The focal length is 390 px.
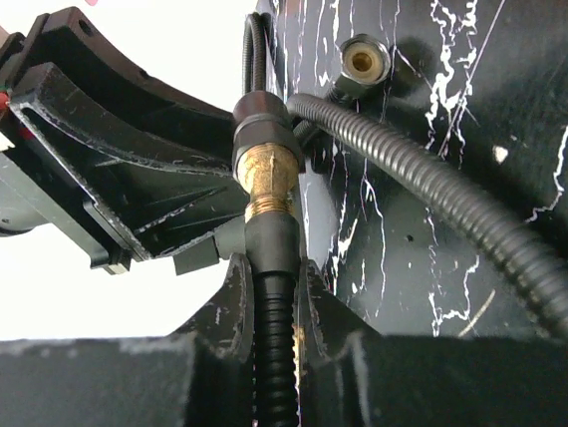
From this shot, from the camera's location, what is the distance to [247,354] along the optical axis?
8.0cm

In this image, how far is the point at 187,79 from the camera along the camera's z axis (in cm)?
63.1

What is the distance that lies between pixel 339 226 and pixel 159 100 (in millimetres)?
122

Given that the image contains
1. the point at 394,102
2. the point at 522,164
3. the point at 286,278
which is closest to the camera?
the point at 522,164

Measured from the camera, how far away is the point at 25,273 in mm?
675

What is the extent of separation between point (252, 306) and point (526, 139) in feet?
0.27

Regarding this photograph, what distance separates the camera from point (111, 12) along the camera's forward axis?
0.58m

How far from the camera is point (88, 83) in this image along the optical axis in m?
0.17

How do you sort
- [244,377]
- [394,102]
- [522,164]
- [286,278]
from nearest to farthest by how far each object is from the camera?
[244,377]
[522,164]
[286,278]
[394,102]

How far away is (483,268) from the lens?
0.12 meters

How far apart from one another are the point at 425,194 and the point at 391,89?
6.9 centimetres

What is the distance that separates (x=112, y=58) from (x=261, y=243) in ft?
0.38

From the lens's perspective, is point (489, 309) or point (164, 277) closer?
point (489, 309)

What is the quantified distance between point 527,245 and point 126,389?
91mm

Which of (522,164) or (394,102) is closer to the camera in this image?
(522,164)

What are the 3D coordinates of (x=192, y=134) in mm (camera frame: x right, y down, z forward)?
(-46, -40, 197)

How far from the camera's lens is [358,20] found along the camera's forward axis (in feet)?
0.64

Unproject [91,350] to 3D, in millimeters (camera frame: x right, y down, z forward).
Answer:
(-17, 12, 35)

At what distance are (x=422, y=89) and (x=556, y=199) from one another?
0.07 meters

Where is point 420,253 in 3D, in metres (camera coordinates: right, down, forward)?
(0.052, 0.016, 0.150)

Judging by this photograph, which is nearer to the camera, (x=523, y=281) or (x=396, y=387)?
(x=396, y=387)

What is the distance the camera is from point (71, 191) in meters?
0.17

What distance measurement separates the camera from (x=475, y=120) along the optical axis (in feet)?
0.38
